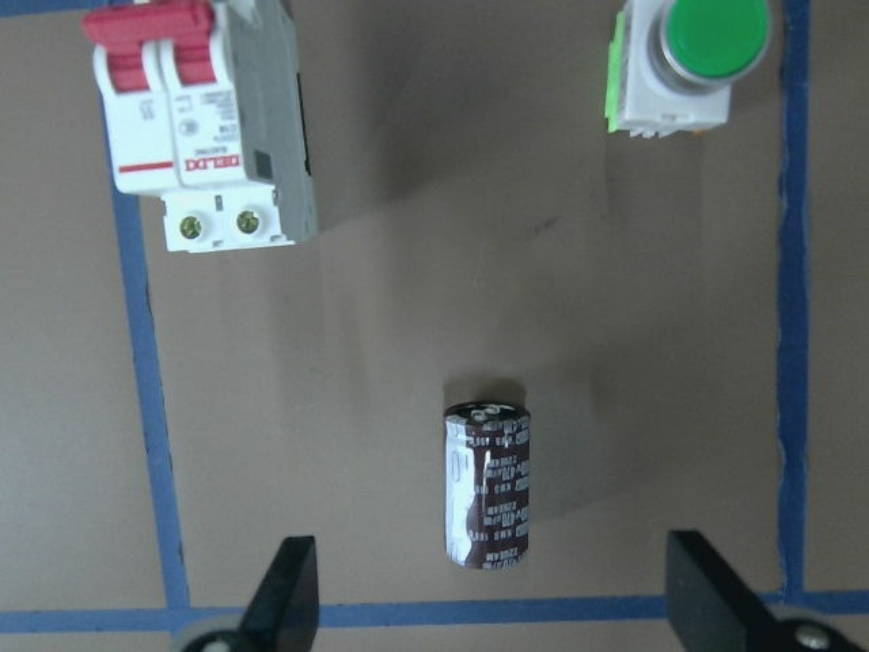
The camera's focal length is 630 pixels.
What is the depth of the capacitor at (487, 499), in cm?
21.3
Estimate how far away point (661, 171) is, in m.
0.218
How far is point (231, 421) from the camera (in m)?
0.240
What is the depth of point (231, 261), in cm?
23.1
